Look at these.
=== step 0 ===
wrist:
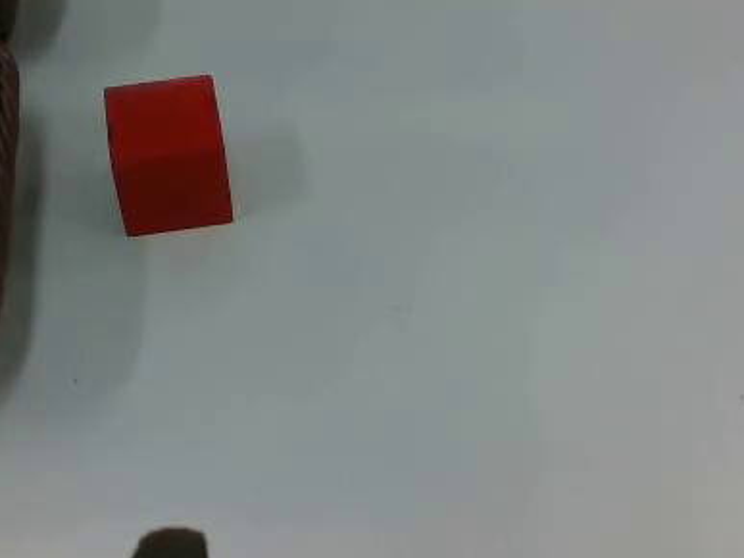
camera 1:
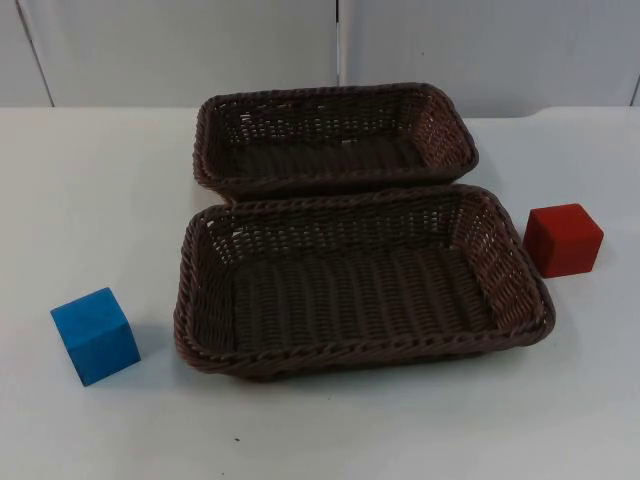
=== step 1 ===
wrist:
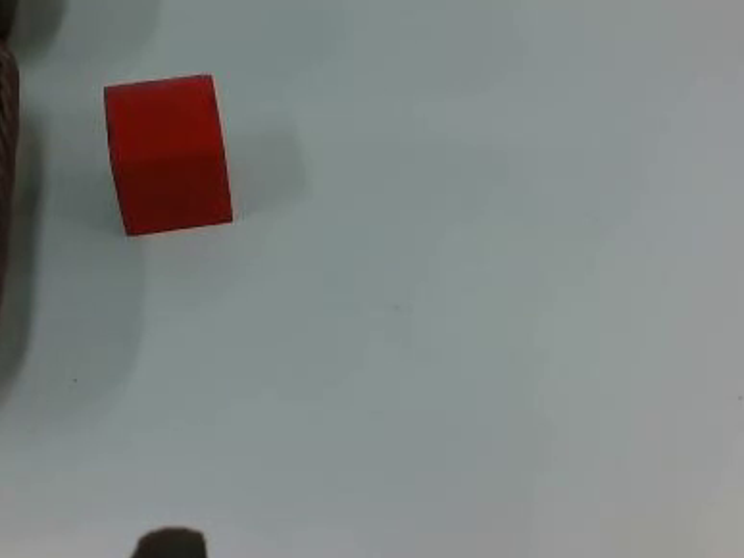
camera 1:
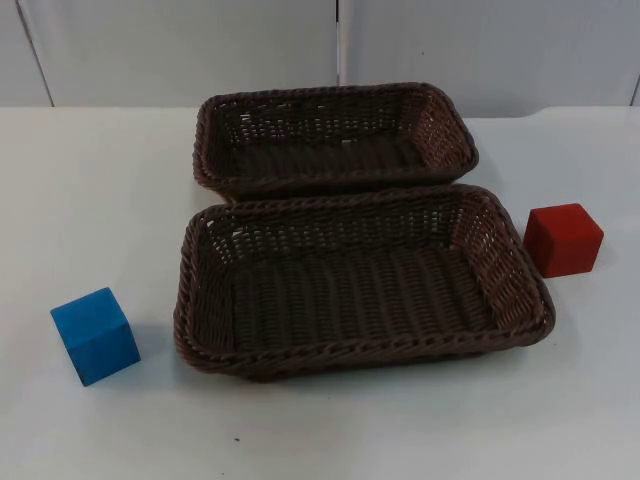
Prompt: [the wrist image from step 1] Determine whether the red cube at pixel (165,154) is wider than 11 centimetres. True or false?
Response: False.

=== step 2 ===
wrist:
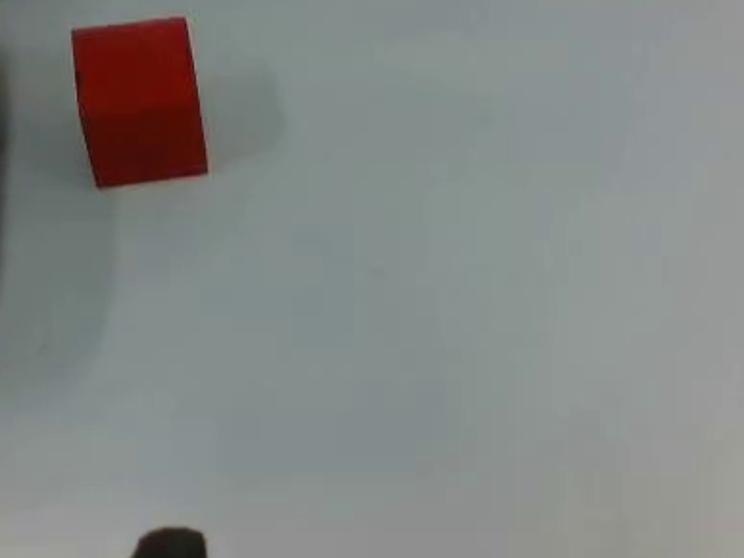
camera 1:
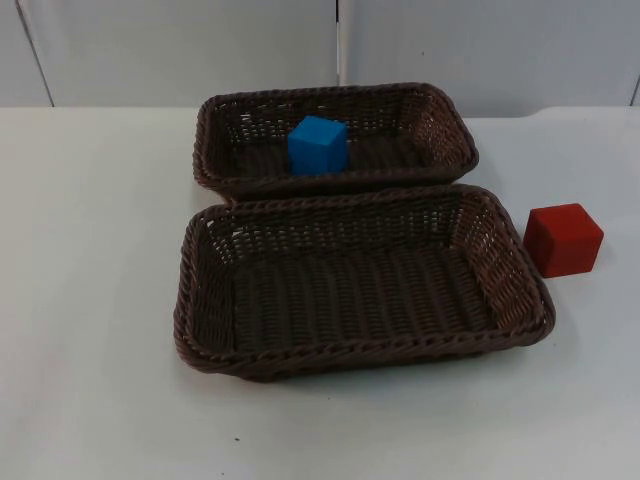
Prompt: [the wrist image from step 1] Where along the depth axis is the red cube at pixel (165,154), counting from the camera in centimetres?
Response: The red cube at pixel (165,154) is at a depth of 49.3 centimetres.

